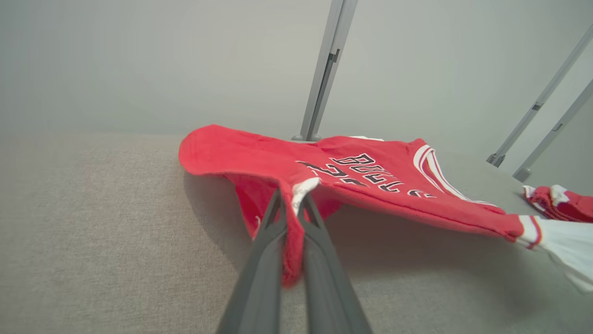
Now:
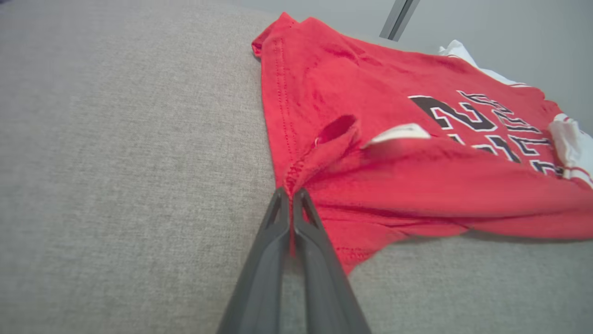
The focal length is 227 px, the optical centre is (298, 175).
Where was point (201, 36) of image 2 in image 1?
[89, 214]
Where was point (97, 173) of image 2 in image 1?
out of view
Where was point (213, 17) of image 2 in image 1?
[111, 176]
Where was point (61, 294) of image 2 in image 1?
out of view
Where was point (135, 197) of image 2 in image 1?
out of view
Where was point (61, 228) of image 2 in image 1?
out of view
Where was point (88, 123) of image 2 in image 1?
out of view
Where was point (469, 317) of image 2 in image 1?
out of view
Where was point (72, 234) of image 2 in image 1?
out of view
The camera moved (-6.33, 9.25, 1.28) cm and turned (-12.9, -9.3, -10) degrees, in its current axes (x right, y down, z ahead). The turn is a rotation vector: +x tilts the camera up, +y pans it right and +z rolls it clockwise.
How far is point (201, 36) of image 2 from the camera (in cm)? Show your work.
In image 1: (89, 214)
Lens distortion: too large to triangulate
Estimated depth ≈ 21.7 cm
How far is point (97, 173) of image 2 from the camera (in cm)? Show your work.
In image 1: out of view, so can't triangulate
Estimated depth ≈ 11.3 cm
